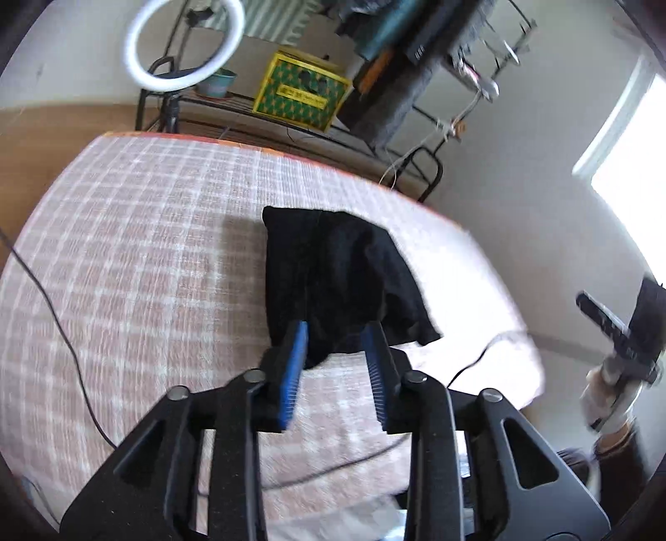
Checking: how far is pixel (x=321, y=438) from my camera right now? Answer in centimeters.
22.1cm
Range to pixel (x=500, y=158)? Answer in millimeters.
1204mm
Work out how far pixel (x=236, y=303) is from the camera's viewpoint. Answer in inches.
11.0in
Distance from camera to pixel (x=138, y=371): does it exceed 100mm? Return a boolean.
true
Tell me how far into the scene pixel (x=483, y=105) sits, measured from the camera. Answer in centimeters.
126.9cm
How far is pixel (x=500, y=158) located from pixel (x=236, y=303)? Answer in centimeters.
159.3cm
